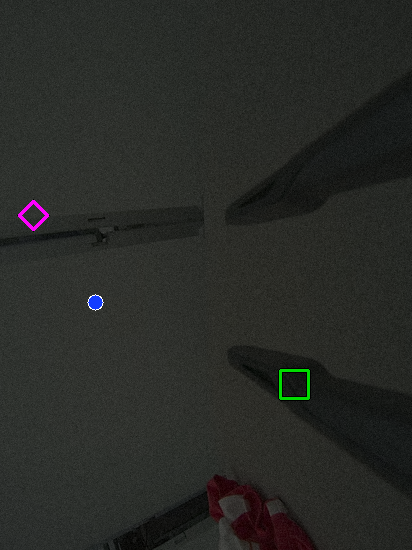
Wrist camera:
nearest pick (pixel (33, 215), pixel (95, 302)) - pixel (33, 215)
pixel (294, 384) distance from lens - 7.5 centimeters
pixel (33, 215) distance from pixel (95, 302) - 22.4 centimeters
